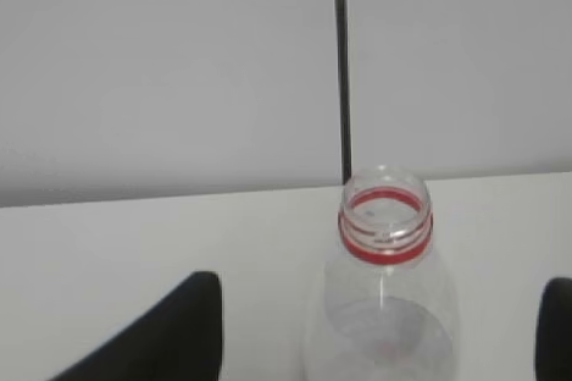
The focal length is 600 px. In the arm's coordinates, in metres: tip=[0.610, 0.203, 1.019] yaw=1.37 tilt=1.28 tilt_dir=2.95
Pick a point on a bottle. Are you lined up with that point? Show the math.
Bottle: at (383, 322)
Spot straight below the gripper: below the picture
Offset right in the picture: about -0.002 m
Offset up in the picture: about 0.052 m
Picture right, in the arm's axes = (cos(yaw), sin(yaw)) = (cos(1.37), sin(1.37)) = (0.199, 0.980)
Picture up, in the arm's axes = (-sin(yaw), cos(yaw)) = (-0.980, 0.199)
Move = offset right * picture right + offset up * picture up = -0.002 * (0.199, 0.980) + 0.052 * (-0.980, 0.199) = (-0.051, 0.008) m
Goal = tip + move = (0.610, 0.203) + (-0.051, 0.008) = (0.559, 0.211) m
Distance to move = sqrt((-0.051)^2 + 0.008^2) = 0.052 m
Lined up (within 0.02 m)? 0.052 >= 0.02, so no
